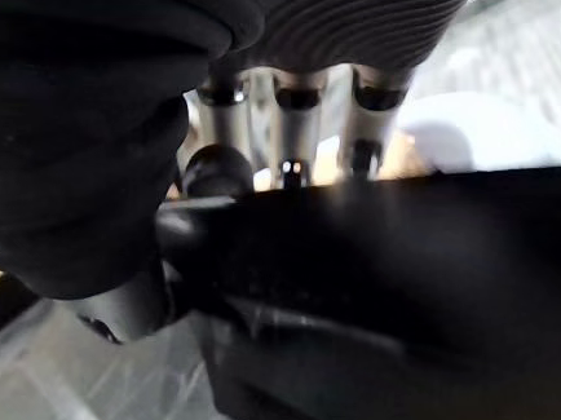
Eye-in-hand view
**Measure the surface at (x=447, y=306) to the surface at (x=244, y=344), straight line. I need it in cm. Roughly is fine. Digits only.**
5

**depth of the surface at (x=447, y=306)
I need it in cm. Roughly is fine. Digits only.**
7

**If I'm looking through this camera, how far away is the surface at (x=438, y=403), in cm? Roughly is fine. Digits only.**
8

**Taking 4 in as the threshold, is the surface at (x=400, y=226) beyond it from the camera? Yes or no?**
no

